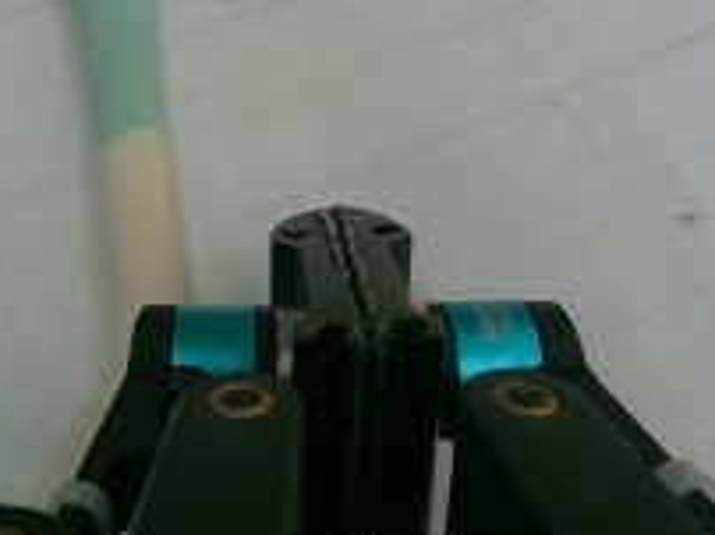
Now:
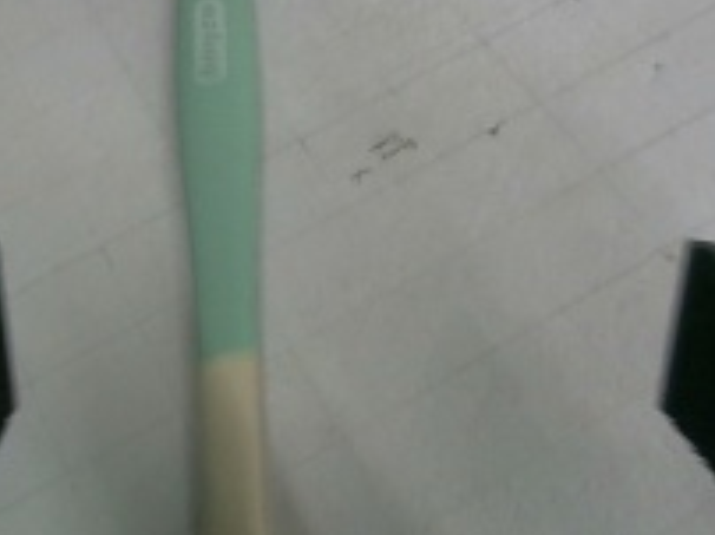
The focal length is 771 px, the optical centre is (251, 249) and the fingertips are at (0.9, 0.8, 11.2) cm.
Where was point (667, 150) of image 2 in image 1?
out of view
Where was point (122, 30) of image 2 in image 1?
out of view
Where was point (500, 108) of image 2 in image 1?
out of view
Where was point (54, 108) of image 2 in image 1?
out of view
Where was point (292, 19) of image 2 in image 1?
out of view
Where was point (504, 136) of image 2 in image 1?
out of view
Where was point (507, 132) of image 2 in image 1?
out of view
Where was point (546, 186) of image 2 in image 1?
[431, 23]
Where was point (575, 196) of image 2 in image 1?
[461, 35]
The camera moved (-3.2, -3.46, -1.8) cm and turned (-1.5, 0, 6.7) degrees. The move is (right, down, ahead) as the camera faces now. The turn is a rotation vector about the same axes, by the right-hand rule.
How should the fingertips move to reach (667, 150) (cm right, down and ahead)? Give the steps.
In image 1: out of view, so can't triangulate
Estimated depth: about 15.3 cm
Right of the camera = (x - centre x) * depth / focal length = (667 - 251) * 15.3 / 771 = 8.3 cm
Down from the camera = (y - centre y) * depth / focal length = (150 - 249) * 15.3 / 771 = -2.0 cm
Offset = (right, down, depth) - fingertips = (8.3, -2.0, 15.3) - (0.9, 0.8, 11.2) = (7.4, -2.8, 4.1) cm
Between the fingers? no
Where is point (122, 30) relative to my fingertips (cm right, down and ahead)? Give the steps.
In image 1: out of view, so can't triangulate
Estimated depth: about 18.5 cm
Right of the camera = (x - centre x) * depth / focal length = (122 - 251) * 18.5 / 771 = -3.1 cm
Down from the camera = (y - centre y) * depth / focal length = (30 - 249) * 18.5 / 771 = -5.3 cm
Offset = (right, down, depth) - fingertips = (-3.1, -5.3, 18.5) - (0.9, 0.8, 11.2) = (-4.0, -6.1, 7.3) cm
Between the fingers? no
